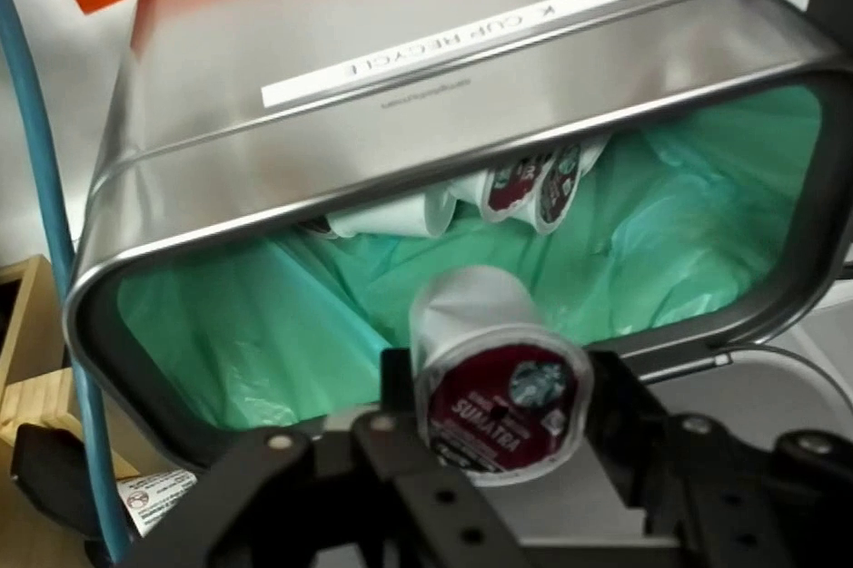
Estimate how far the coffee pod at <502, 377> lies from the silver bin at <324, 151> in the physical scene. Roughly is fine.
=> 8 centimetres
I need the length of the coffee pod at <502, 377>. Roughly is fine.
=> 6 centimetres
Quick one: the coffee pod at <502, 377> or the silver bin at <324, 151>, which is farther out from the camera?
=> the silver bin
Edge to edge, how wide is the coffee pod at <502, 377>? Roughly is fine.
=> 4 centimetres
